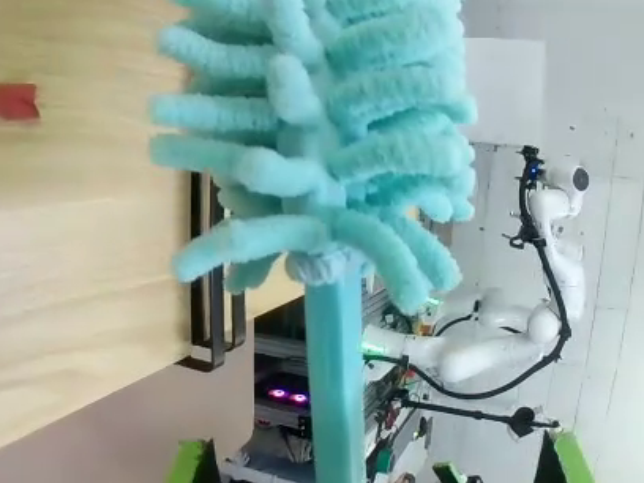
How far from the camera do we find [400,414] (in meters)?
2.32

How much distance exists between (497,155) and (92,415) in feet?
10.04

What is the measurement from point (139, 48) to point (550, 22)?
3.45 meters

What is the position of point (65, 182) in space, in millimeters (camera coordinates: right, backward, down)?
(-97, -202, -24)

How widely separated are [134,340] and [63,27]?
0.450ft

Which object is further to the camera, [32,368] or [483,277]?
[483,277]

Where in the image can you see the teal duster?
[319,84]

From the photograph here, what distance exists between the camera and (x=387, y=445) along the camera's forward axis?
2097 mm

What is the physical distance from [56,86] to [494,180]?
333.9 cm

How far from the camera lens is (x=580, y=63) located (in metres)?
3.05

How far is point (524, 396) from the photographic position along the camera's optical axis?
3.39 meters

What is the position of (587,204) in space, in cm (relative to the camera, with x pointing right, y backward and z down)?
(154.9, -310.8, -24.3)

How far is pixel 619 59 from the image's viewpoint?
2938mm

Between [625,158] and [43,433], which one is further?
[625,158]

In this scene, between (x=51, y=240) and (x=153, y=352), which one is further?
(x=153, y=352)

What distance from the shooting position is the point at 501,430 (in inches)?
135.21

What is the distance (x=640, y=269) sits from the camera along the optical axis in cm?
298.6

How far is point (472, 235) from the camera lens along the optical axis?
3390 mm
